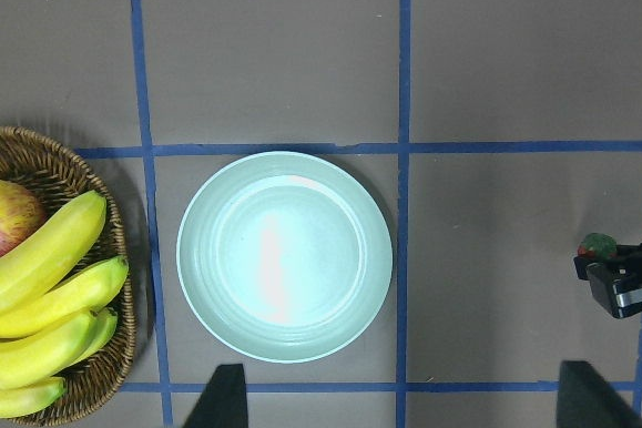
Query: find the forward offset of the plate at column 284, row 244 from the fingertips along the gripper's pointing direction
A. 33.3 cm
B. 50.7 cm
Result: A
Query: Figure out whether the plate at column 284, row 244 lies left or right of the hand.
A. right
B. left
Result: B
